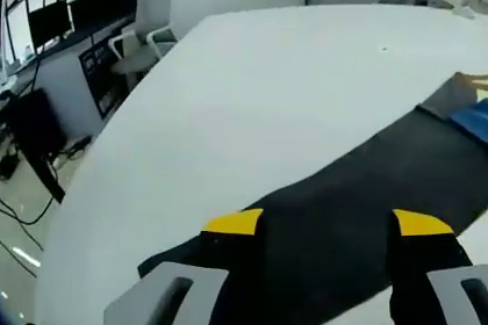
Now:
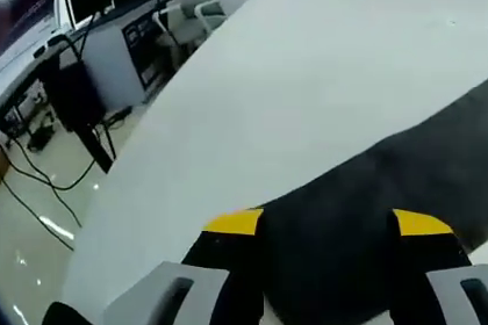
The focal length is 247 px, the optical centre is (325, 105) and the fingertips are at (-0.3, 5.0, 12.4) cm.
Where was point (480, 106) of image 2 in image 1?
[387, 148]
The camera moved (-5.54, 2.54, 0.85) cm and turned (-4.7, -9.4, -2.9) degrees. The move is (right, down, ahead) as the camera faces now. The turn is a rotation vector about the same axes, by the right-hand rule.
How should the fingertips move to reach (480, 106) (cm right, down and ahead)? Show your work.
Same point in image 1: (387, 148)
Lens distortion: too large to triangulate
Depth by eye ≈ 20.7 cm
Right of the camera ≈ 15.1 cm
Down from the camera ≈ 0.1 cm
Offset = (right, down, depth) - fingertips = (15.1, 0.1, 20.7) - (-0.3, 5.0, 12.4) = (15.4, -4.9, 8.3) cm
If I closed now, would that point be between the fingertips? no
